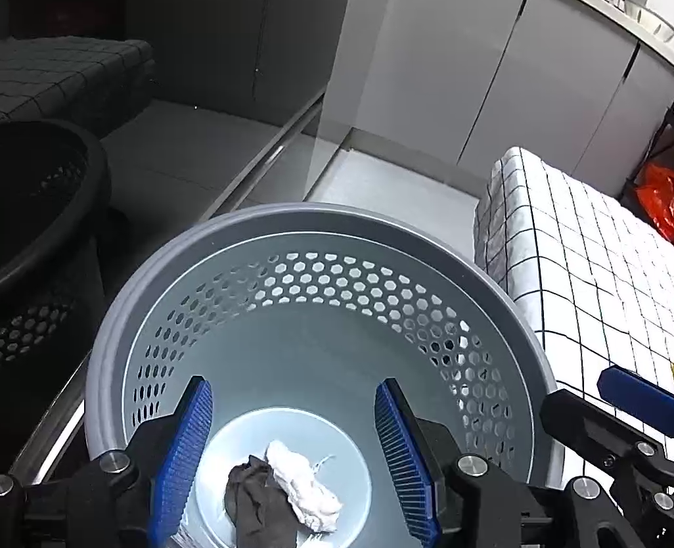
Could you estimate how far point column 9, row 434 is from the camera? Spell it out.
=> one hundred sixty-six millimetres
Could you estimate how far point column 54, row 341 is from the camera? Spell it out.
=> two hundred nine millimetres
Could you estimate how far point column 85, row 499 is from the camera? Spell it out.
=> fifty-seven millimetres
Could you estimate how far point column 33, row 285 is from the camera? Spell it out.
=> one hundred eighty-six millimetres
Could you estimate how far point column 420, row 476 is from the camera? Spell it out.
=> eighty millimetres
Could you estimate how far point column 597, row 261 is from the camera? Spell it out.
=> three hundred eighty-nine millimetres
